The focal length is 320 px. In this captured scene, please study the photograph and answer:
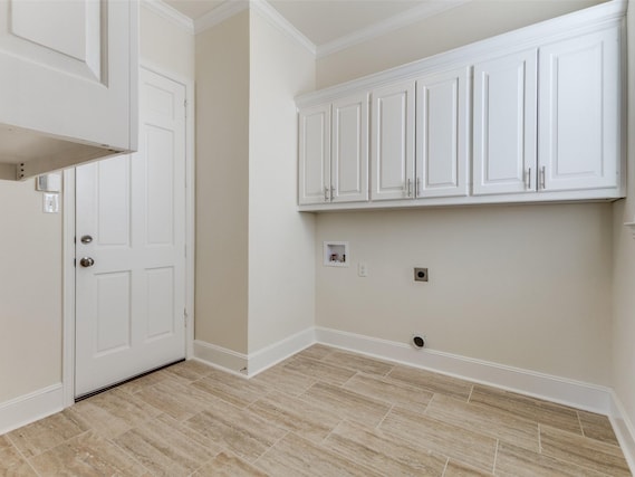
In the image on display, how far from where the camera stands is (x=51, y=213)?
200cm

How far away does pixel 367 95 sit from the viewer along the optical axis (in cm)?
249

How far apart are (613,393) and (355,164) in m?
2.19

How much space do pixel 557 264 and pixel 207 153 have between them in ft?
8.87

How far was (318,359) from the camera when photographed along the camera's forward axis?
2760mm

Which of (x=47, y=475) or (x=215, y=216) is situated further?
(x=215, y=216)

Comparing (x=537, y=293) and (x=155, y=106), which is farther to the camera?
(x=155, y=106)

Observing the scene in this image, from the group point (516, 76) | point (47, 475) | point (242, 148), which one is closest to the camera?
point (47, 475)

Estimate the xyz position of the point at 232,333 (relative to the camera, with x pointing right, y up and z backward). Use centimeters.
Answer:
(-67, -74, -254)

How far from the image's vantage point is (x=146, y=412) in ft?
6.47

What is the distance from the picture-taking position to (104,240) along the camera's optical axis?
226cm

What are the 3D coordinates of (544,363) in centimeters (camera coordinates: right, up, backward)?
(150, -82, -212)

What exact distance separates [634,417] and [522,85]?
1.84 meters

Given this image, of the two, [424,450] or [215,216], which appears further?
[215,216]

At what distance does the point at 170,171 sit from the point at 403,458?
99.4 inches

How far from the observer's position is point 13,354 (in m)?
1.85

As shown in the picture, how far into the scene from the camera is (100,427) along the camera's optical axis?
6.01 ft

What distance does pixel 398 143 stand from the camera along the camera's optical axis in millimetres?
2360

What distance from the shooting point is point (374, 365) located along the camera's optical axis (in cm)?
262

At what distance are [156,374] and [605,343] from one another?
10.0ft

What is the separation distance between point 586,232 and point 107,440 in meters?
3.00

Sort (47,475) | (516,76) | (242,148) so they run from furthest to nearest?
(242,148) → (516,76) → (47,475)

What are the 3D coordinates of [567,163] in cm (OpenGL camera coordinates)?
(140, 42, -180)
